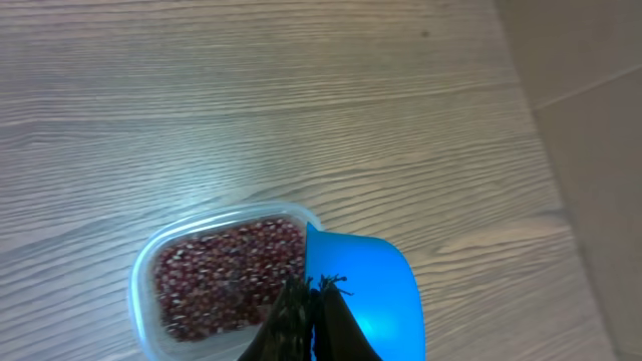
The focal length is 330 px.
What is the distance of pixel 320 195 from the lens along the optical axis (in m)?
0.38

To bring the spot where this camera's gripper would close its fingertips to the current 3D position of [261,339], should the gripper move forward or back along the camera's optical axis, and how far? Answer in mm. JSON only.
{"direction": "back", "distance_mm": 34}

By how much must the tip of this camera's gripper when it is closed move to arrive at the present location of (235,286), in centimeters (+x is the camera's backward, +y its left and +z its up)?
(-19.8, 7.4, -6.2)

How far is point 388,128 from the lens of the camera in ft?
1.40

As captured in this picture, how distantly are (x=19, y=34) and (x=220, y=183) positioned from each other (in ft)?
0.76

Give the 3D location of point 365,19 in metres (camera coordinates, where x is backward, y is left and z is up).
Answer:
(-0.452, -0.066, 0.222)

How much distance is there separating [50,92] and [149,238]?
16.7 centimetres

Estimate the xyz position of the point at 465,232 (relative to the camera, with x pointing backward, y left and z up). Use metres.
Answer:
(-0.432, -0.197, -0.071)

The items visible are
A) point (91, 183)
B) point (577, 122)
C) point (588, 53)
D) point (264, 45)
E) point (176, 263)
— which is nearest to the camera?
point (176, 263)

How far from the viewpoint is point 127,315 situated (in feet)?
0.95

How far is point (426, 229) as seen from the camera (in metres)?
0.41

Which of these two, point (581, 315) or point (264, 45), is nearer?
point (264, 45)

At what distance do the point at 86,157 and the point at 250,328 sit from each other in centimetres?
22.2

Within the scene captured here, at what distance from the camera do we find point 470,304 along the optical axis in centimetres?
41.1

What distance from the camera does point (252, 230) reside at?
0.30 m

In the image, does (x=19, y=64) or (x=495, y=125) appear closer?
(x=19, y=64)

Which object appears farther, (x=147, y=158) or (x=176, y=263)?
(x=147, y=158)

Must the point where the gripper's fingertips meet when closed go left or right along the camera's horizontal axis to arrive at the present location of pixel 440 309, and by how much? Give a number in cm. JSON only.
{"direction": "right", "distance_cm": 15.0}

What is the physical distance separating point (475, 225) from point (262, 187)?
0.961 ft

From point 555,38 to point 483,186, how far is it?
0.25 meters

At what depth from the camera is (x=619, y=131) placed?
425 mm

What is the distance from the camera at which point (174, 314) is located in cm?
26.6

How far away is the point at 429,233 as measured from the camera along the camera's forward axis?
413mm

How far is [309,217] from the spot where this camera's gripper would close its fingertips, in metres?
0.20

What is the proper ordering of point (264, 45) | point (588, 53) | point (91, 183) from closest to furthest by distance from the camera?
point (91, 183)
point (264, 45)
point (588, 53)

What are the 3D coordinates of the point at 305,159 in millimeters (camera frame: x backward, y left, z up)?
(-378, 15, 22)

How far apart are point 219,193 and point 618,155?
0.52 m
